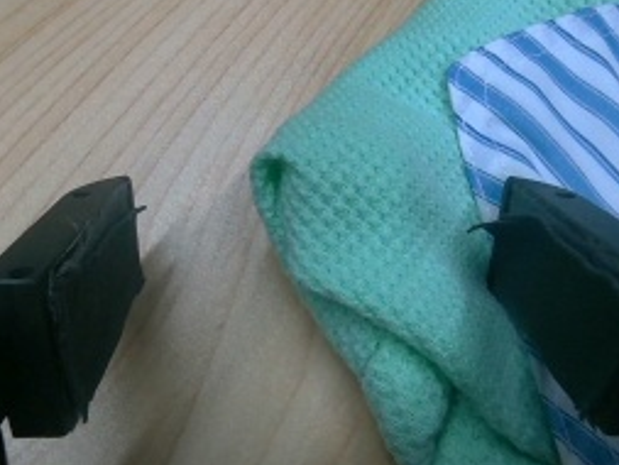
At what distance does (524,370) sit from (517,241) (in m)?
0.021

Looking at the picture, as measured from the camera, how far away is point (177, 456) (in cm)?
9.2

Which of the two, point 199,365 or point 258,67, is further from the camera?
point 258,67

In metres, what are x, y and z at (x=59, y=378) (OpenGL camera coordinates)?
(-0.031, -0.018, -0.064)

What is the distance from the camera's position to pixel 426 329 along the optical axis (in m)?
0.082

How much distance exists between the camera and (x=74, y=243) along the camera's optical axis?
0.069m

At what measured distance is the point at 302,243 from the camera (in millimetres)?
84

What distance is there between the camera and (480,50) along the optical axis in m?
0.105

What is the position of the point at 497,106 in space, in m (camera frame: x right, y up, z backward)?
(0.035, 0.024, -0.102)

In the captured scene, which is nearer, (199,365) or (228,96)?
(199,365)

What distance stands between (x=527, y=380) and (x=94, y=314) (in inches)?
2.60

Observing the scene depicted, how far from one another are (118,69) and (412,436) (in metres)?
0.102

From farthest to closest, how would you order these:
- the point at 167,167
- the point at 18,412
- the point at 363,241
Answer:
the point at 167,167, the point at 363,241, the point at 18,412

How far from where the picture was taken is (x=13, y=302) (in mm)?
60

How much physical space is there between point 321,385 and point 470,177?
4.6 cm

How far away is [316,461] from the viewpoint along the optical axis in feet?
0.306

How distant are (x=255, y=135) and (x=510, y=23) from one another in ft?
0.189

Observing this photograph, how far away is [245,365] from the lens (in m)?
0.099

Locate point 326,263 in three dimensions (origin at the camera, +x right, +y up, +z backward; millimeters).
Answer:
(3, -5, -84)

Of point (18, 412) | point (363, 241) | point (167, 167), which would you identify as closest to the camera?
point (18, 412)

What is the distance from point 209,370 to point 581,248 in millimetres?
65

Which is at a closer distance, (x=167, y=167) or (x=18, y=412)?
(x=18, y=412)

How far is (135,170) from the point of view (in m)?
0.113
